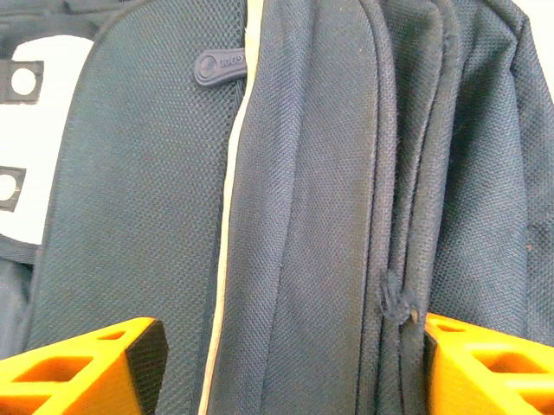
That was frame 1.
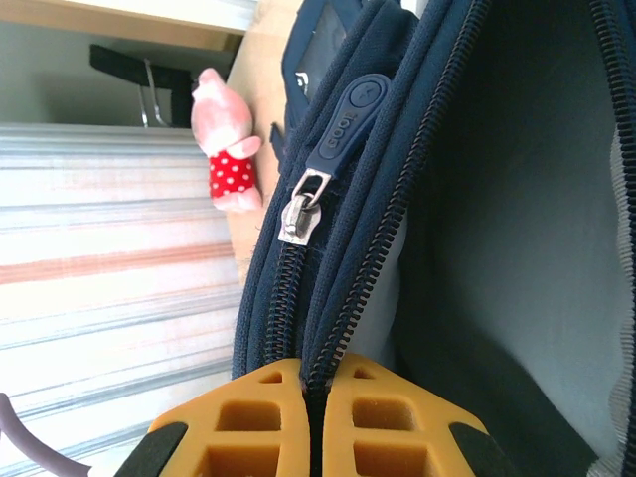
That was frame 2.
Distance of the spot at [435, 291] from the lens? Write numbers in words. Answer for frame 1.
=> four inches
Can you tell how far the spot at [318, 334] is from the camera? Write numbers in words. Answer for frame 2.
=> three inches
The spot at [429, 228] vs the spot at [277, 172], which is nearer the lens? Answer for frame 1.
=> the spot at [429, 228]
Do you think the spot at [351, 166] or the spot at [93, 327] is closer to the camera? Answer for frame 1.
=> the spot at [351, 166]
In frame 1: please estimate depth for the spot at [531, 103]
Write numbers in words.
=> four inches
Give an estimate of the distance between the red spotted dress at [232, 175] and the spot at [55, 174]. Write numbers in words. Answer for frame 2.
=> fifteen inches
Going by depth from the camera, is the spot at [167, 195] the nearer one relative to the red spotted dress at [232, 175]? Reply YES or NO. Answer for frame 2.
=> NO
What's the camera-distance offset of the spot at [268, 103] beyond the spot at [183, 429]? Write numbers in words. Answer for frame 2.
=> nineteen inches
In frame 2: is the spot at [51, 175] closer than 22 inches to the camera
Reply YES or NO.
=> NO
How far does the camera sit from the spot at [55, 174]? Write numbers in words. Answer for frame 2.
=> twenty-eight inches
